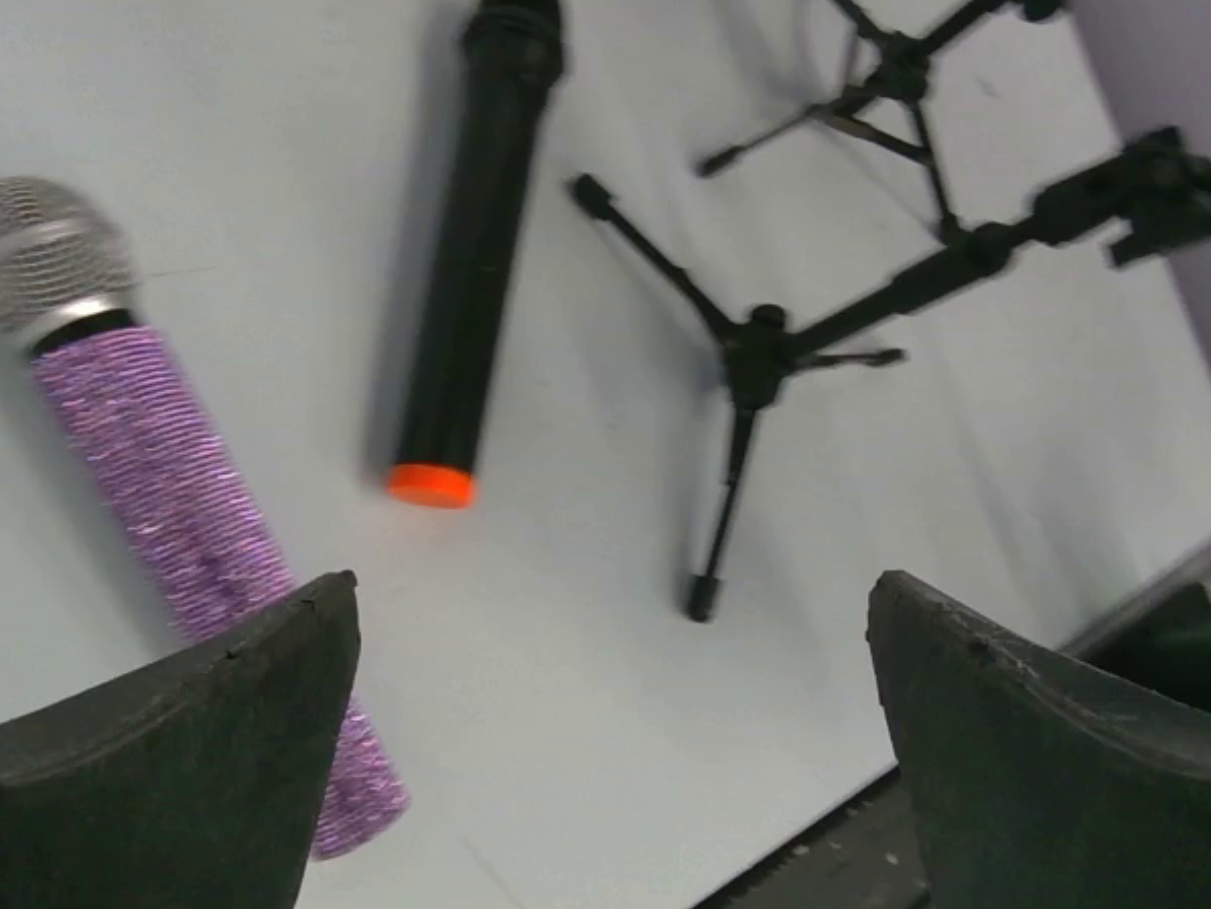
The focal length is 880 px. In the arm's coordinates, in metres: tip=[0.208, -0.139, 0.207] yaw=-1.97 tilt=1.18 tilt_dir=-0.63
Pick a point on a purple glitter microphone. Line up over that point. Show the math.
Purple glitter microphone: at (49, 272)
Spot straight below the gripper: (350, 648)
Error right in the image ≈ -0.107 m
Error up in the image ≈ 0.107 m
Image right, in the arm's axes = (cos(yaw), sin(yaw)) = (cos(-1.97), sin(-1.97)) = (-0.389, -0.921)
Image up, in the arm's axes = (-sin(yaw), cos(yaw)) = (0.921, -0.389)
Move = error right · image right + error up · image up = -0.107 · (-0.389, -0.921) + 0.107 · (0.921, -0.389) = (0.140, 0.057) m
Target = tip + move = (0.208, -0.139) + (0.140, 0.057) = (0.348, -0.082) m
Length of the move = √(0.140² + 0.057²) = 0.151 m
Lined up before moving (within 0.02 m)? 0.151 ≥ 0.02, so no
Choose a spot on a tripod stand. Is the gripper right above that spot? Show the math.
Tripod stand: at (1155, 187)
Spot straight below the gripper: (350, 648)
Error right in the image ≈ 0.192 m
Error up in the image ≈ 0.135 m
Image right, in the arm's axes = (cos(yaw), sin(yaw)) = (cos(-1.97), sin(-1.97)) = (-0.389, -0.921)
Image up, in the arm's axes = (-sin(yaw), cos(yaw)) = (0.921, -0.389)
Move = error right · image right + error up · image up = 0.192 · (-0.389, -0.921) + 0.135 · (0.921, -0.389) = (0.050, -0.229) m
Target = tip + move = (0.208, -0.139) + (0.050, -0.229) = (0.258, -0.368) m
Length of the move = √(0.050² + (-0.229)²) = 0.234 m
Lined up (within 0.02 m)? 0.234 ≥ 0.02, so no
